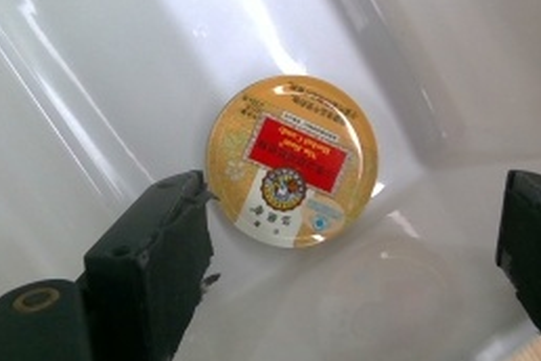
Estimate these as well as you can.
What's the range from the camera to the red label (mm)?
181 millimeters

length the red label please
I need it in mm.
35 millimeters

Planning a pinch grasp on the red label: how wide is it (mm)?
15 millimeters

